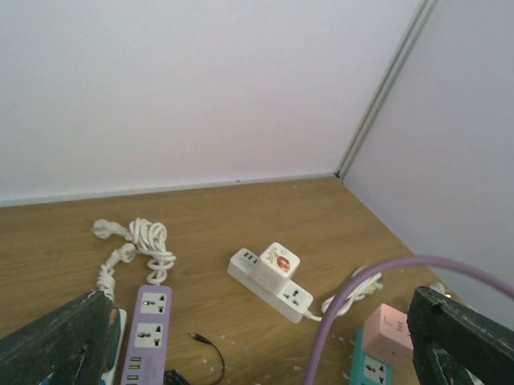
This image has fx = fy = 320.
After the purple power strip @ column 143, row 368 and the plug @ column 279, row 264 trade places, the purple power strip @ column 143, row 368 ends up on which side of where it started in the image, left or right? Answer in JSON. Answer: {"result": "right"}
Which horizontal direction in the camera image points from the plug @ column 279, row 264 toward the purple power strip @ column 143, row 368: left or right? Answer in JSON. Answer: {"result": "left"}
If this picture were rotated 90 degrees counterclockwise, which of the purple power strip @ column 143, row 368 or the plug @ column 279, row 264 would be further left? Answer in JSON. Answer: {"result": "the plug"}
